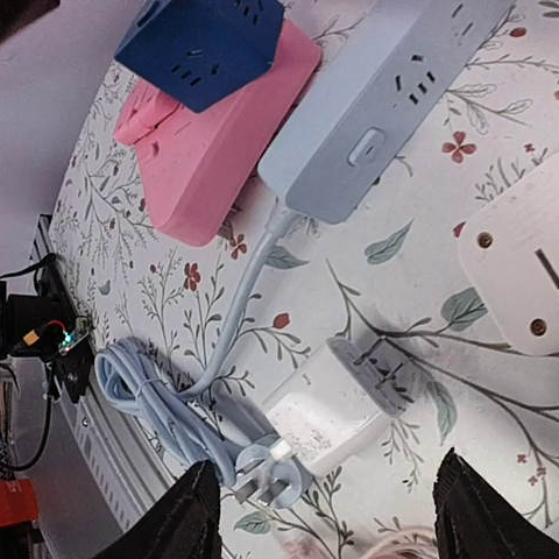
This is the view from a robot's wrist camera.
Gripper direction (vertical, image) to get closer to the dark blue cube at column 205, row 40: up.
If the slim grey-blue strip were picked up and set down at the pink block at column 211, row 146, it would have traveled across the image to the left.
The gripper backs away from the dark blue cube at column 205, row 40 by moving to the right.
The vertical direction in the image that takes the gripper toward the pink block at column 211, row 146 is up.
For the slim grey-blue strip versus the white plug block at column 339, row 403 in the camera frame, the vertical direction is up.
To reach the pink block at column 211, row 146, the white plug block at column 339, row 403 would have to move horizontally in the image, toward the left.
